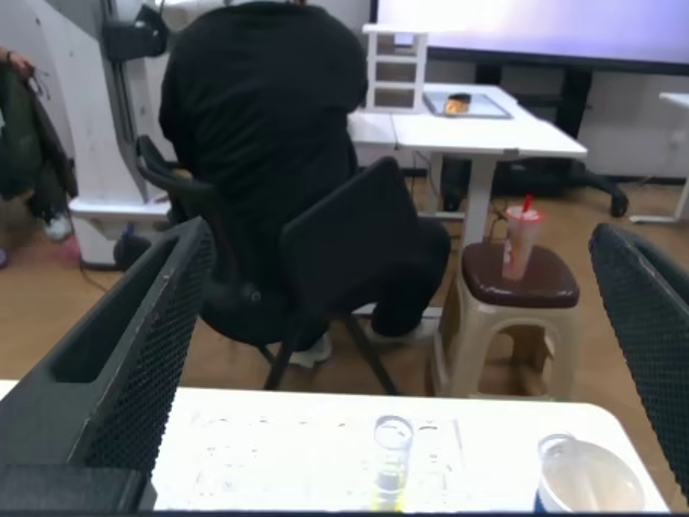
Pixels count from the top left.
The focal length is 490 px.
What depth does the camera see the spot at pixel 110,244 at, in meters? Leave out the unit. 2.1
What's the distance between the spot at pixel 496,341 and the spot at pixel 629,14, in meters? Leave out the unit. 2.0
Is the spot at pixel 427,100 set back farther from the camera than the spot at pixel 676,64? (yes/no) No
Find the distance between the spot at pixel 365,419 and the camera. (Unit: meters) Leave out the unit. 0.5
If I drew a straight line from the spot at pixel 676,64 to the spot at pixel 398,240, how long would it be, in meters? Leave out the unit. 2.5
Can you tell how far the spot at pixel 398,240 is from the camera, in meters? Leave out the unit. 1.0
